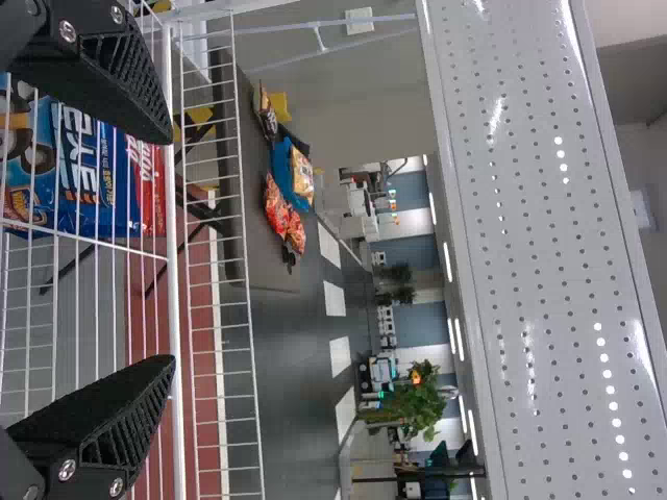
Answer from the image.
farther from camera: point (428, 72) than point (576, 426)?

Yes

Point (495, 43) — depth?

0.481 m

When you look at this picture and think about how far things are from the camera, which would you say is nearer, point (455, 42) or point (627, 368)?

Point (627, 368)

